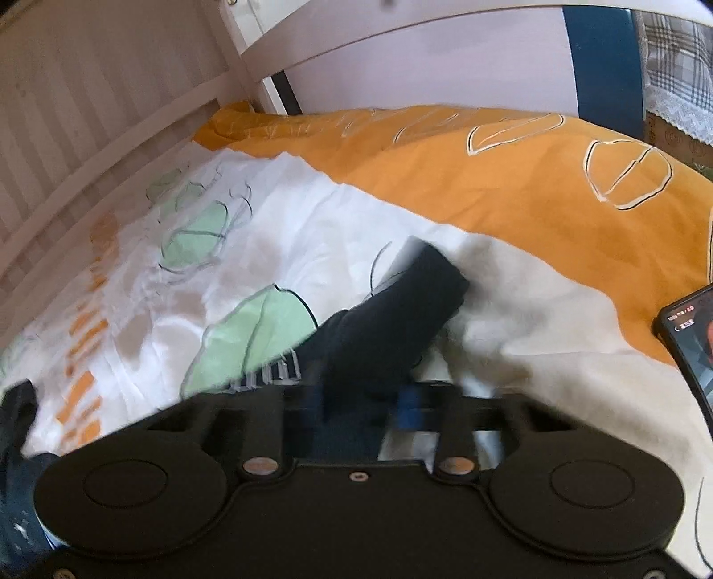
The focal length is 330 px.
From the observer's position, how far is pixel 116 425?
7.99 inches

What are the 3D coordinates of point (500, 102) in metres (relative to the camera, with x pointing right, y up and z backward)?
(0.177, 0.243, -0.345)

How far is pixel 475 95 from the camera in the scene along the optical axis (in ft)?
1.202

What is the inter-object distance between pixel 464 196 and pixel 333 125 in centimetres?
31.1

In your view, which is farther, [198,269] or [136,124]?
[136,124]

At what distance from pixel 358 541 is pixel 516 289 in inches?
5.23

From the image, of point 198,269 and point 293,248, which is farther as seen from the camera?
point 198,269

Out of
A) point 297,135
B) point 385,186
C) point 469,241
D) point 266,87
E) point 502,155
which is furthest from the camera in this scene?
point 266,87

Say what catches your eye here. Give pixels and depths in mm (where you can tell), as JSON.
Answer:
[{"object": "phone", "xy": [691, 334]}, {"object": "orange cover", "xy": [513, 178], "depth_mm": 200}, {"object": "dark sleeve", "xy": [392, 321]}]

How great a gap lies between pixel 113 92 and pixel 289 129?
75.3 cm

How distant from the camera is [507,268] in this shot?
15.4 centimetres

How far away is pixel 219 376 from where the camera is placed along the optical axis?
198 millimetres

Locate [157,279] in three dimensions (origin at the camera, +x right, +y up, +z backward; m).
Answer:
(-0.252, 0.017, -0.356)

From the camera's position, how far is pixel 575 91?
0.835 ft

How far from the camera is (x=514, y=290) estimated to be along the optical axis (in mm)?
145

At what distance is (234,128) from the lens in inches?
29.40

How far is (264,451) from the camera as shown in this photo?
2.37 inches

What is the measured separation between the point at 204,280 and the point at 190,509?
0.970ft
